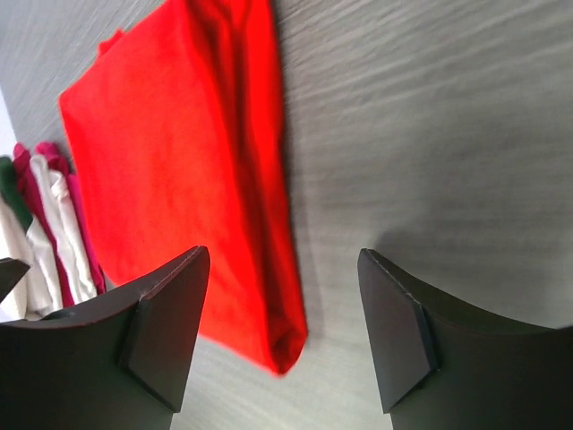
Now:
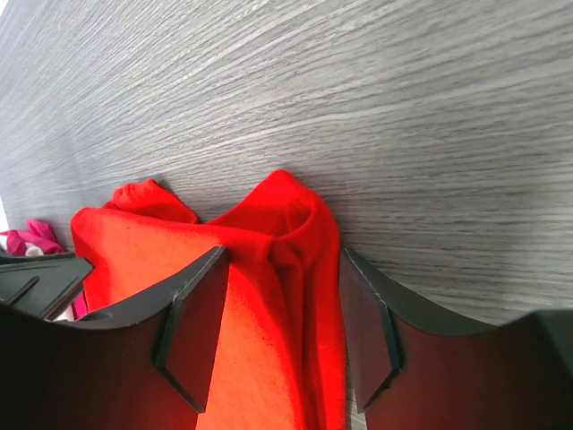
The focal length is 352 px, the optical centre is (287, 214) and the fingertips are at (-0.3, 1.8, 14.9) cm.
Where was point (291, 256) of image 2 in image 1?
[217, 14]
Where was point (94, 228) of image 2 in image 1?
[76, 96]
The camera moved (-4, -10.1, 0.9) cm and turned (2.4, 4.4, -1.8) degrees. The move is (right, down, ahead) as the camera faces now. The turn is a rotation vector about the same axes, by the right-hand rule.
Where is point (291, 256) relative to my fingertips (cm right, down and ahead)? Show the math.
Same point in image 1: (217, 14)
Lens distortion: small
Corrected for the turn = (217, 14) rotated by (-2.4, -4.4, 1.8) degrees = (196, 27)
Shift in y = 27 - 256 = -229 px
Pixels from centre = 27 - 214 = -187 px
Depth = (focal length · move down - pixels from centre · move ahead) / shift = (352 · (-10.1) - (-187) · 0.9) / (-229) = (-3555.2 - (-168.3)) / (-229) = -3386.9 / (-229) = 14.8 cm
Right of the camera = (x - centre x) · depth / focal length = (291 - 287) · 14.8 / 352 = 0.2 cm
Down from the camera = (y - centre y) · depth / focal length = (256 - 214) · 14.8 / 352 = 1.8 cm
From the fingertips = (right, down, depth) - fingertips = (0.2, 1.8, 14.8) - (-0.3, 1.8, 14.9) = (0.5, 0.0, -0.1) cm
Would closing now pinch that exact spot? yes
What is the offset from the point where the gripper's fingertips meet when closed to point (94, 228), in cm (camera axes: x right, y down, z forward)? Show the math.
Same point in image 1: (76, 96)
Lens distortion: small
Corrected for the turn = (76, 96) rotated by (-2.4, -4.4, 1.8) degrees = (45, 99)
Shift in y = 99 - 228 = -129 px
Pixels from centre = 99 - 214 = -115 px
Depth = (focal length · move down - pixels from centre · move ahead) / shift = (352 · (-10.1) - (-115) · 0.9) / (-129) = (-3555.2 - (-103.5)) / (-129) = -3451.7 / (-129) = 26.8 cm
Right of the camera ≈ -14.9 cm
Down from the camera ≈ 1.1 cm
From the fingertips = (right, down, depth) - fingertips = (-14.9, 1.1, 26.8) - (-0.3, 1.8, 14.9) = (-14.6, -0.7, 11.9) cm
Would closing now pinch that exact spot? no
